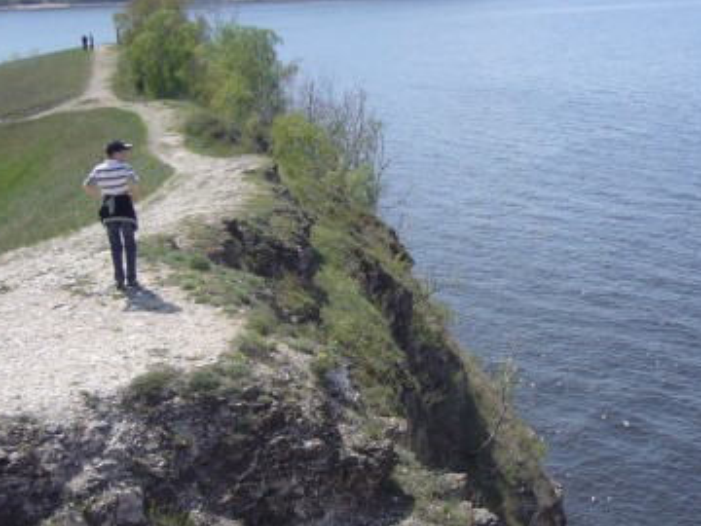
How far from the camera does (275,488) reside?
14987 mm

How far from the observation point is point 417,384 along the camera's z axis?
86.2 feet

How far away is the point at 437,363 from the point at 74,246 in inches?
543

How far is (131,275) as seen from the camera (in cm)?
1898

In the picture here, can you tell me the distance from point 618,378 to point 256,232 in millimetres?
17945

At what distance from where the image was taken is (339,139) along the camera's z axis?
5011 cm

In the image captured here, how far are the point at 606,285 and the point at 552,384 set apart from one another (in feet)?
29.8

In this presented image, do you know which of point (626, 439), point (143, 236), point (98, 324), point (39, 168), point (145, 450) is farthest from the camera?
point (39, 168)

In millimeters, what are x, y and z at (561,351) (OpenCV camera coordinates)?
(9526, 3991, 36683)

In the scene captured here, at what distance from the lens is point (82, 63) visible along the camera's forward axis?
71.2 meters

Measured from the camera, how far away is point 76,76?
6460 cm

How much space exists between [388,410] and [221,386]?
7.05m

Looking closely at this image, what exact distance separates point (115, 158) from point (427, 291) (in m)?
20.9

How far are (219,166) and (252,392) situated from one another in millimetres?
18443

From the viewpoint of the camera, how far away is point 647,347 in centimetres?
3614

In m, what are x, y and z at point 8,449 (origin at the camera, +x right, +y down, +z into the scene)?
(-5.36, 2.95, 13.57)

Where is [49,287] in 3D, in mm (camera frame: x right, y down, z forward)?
(-6775, 580, 19611)

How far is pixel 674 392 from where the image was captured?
33.0 m

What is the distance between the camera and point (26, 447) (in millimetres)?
13675

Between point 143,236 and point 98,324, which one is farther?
point 143,236

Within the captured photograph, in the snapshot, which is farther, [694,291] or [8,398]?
[694,291]

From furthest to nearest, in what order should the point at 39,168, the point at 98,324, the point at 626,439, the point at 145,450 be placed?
the point at 39,168 → the point at 626,439 → the point at 98,324 → the point at 145,450

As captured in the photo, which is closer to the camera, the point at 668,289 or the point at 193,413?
the point at 193,413
